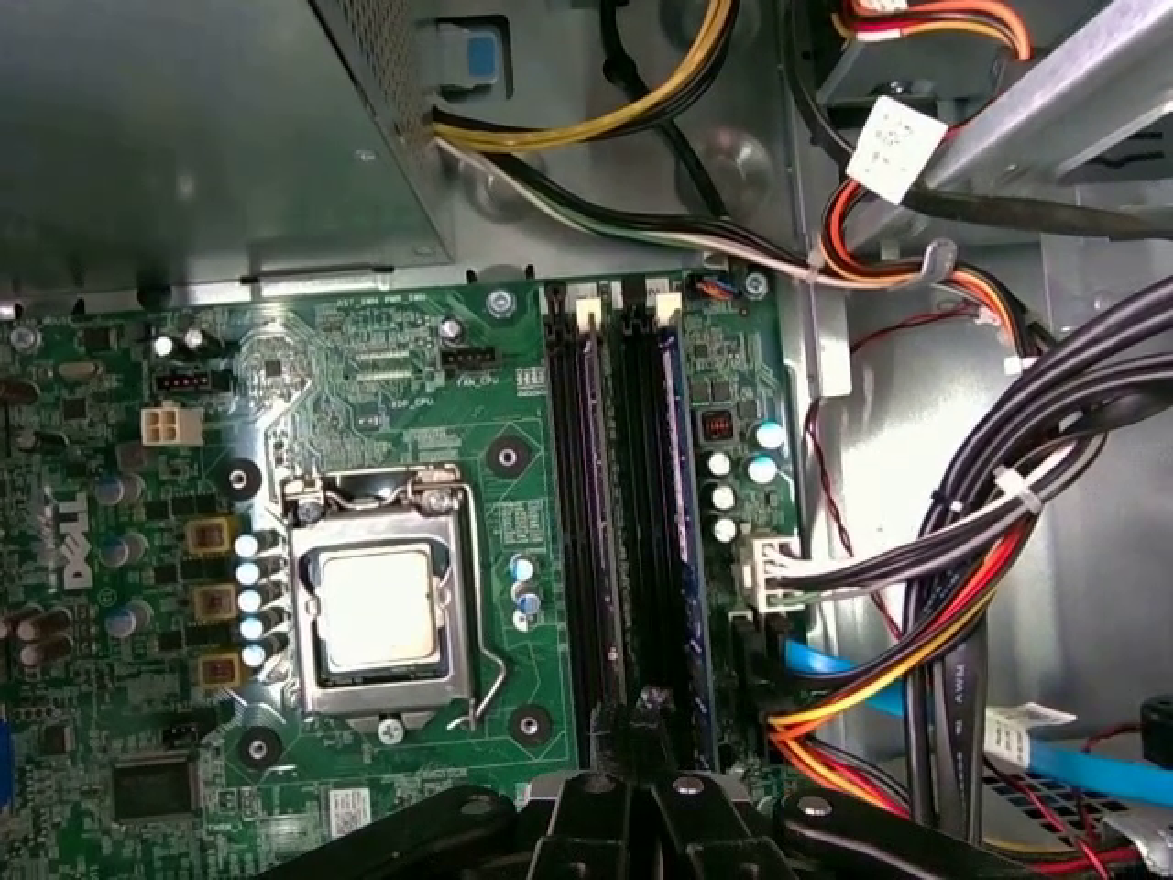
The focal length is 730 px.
Operator: Looking at this photo, what's the depth of the CPU socket, in cm? Reply in plain English.
Robot: The CPU socket appears at a camera distance of 19.7 cm.
Operator: How about the CPU socket, does it exceed 10 cm across?
Robot: No
Operator: What's the 3D distance the CPU socket near (385, 567) to the motherboard near (343, 550), in cm? Reply in plain English.
Robot: The real-world distance between the CPU socket near (385, 567) and the motherboard near (343, 550) is approximately 1.3 cm.
